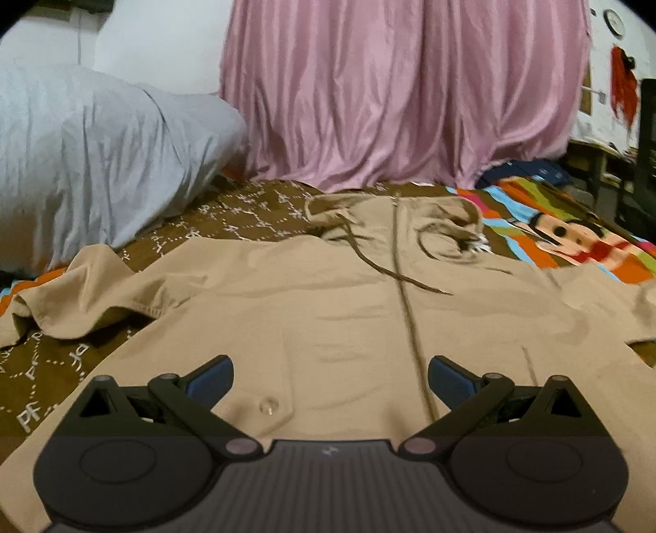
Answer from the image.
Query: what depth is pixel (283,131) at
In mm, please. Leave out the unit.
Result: 1005
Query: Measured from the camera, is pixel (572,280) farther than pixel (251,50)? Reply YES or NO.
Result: NO
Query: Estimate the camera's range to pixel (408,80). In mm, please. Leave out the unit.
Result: 889
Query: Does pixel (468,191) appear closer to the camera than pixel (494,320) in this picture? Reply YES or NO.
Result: NO
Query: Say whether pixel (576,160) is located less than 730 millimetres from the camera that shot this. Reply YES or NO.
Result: NO
